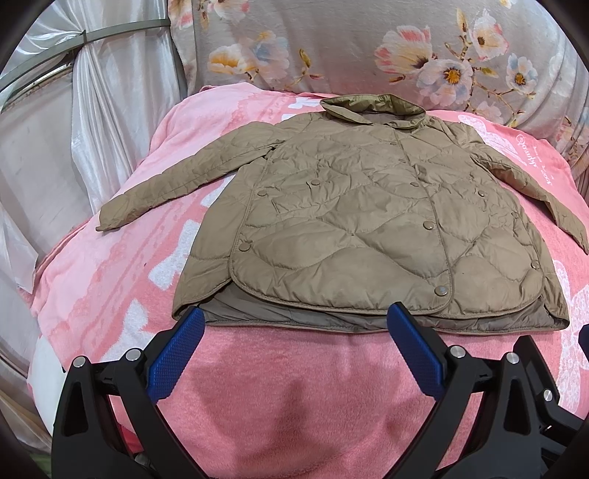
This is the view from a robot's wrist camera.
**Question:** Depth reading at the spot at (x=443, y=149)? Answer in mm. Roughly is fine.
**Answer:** The depth of the spot at (x=443, y=149) is 374mm.

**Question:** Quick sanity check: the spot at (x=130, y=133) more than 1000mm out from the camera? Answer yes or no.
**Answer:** No

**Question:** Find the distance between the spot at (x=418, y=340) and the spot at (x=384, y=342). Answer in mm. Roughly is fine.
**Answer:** The spot at (x=384, y=342) lies at a distance from the spot at (x=418, y=340) of about 112mm.

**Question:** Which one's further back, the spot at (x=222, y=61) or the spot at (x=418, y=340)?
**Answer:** Seen from the camera, of the spot at (x=222, y=61) and the spot at (x=418, y=340) the further one is the spot at (x=222, y=61).

